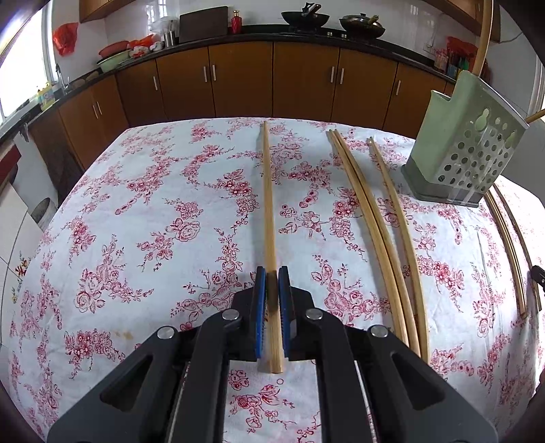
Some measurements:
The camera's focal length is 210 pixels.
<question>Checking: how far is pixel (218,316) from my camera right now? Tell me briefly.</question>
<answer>The range from the camera to pixel (218,316) is 2.9 in.</answer>
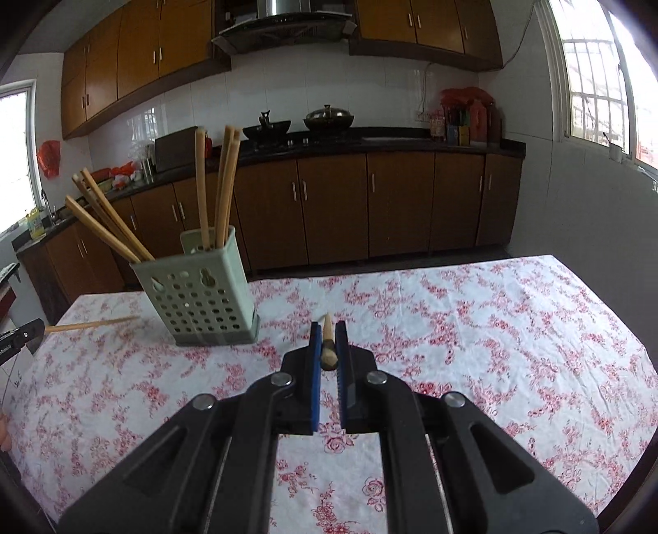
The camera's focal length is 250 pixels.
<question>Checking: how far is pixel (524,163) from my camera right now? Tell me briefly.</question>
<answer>The range from the camera to pixel (524,163) is 50.0 in.</answer>
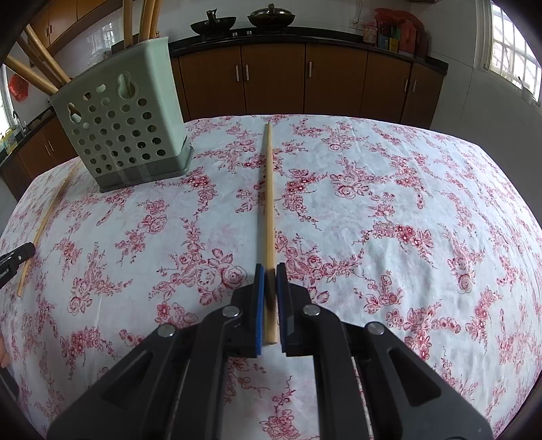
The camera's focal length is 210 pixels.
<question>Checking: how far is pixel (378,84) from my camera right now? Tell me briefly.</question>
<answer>The range from the camera to pixel (378,84) is 41.6 in.</answer>
